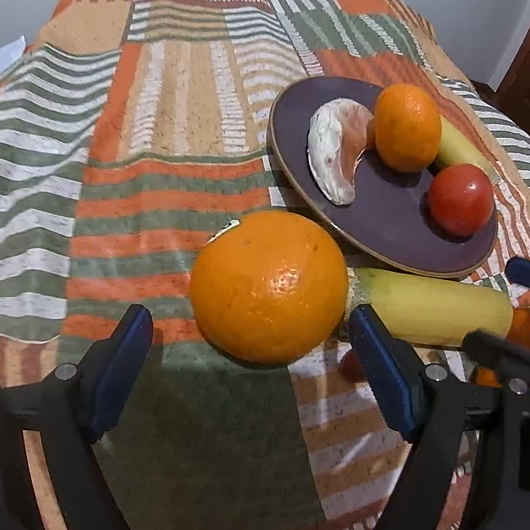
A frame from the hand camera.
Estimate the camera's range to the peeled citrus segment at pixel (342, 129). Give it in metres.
I'd estimate 0.192 metres.

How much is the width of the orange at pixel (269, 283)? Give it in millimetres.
I'd say 65 millimetres.

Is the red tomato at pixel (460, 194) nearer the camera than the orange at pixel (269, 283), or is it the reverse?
The orange is the nearer one.

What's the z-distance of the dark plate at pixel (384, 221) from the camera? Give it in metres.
0.185 metres from the camera.

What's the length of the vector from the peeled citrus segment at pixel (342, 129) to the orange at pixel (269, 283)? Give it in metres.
Best guess: 0.130 metres.

